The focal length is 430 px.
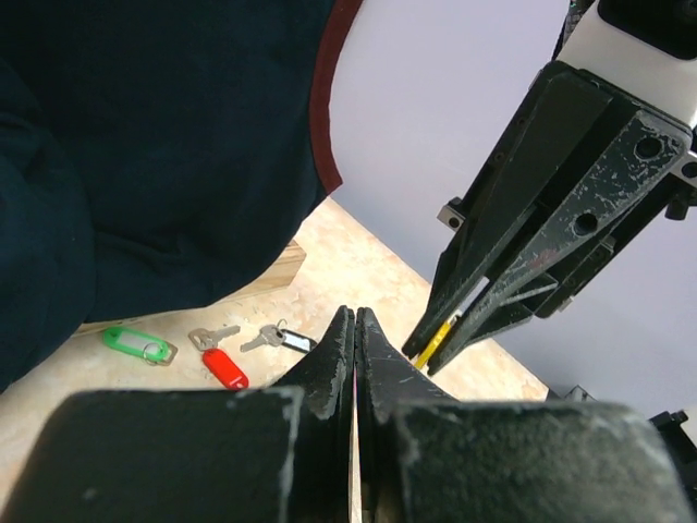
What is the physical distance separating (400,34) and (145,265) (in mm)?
658

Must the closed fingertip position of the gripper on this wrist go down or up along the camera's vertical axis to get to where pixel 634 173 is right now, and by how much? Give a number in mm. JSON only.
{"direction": "up", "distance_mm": 51}

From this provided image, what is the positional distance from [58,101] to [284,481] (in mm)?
369

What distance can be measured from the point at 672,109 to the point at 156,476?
17.9 centimetres

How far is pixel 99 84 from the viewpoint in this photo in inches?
11.48

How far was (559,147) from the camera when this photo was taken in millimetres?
159

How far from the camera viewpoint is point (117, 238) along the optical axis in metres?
0.31

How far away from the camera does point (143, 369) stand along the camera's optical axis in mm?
324

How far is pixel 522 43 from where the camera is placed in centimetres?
66.9

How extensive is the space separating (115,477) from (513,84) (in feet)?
2.53

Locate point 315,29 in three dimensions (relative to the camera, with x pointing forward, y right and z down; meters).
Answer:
(0.250, -0.023, -0.137)

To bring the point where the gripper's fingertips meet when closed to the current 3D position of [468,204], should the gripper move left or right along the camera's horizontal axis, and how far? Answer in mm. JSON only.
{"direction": "right", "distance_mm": 59}

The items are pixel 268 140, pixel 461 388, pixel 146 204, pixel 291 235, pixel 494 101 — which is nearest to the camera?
pixel 268 140

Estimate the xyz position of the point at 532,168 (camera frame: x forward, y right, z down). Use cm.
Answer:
(16.4, 6.9, -3.6)

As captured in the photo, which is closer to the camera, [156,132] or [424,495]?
[424,495]

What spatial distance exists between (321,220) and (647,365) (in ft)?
1.82

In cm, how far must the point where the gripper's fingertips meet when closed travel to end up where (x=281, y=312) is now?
32.6

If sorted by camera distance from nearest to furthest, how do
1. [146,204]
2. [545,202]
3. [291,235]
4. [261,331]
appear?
[545,202] → [146,204] → [291,235] → [261,331]

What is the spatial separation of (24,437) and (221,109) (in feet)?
0.76

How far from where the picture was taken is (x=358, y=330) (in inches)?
4.69

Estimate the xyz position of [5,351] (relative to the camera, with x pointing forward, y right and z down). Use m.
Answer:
(0.226, -0.187, 0.048)

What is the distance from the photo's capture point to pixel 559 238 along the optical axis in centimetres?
15.9

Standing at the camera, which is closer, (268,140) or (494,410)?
(494,410)

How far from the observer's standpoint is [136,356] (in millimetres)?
329

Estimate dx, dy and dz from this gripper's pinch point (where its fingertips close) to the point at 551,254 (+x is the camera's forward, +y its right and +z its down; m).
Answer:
(0.009, 0.073, -0.022)

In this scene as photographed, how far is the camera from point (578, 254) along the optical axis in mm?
182

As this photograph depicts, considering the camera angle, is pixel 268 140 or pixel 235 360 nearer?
pixel 268 140
